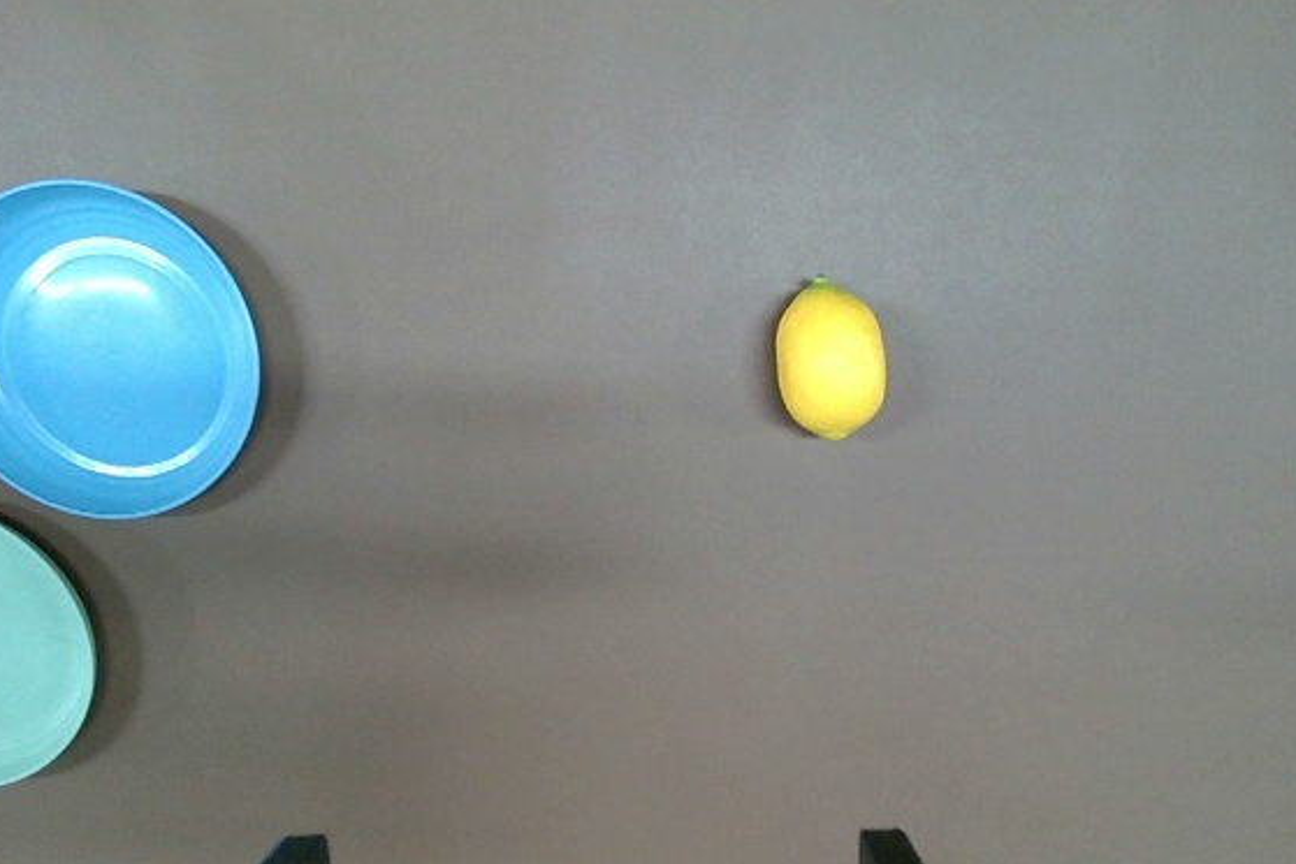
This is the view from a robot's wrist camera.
What is the longest dimension of the lemon? 8.8 centimetres
open gripper how much for the lemon? 5.8 centimetres
Estimate depth: the blue plate located at <86, 334>. 54.2 centimetres
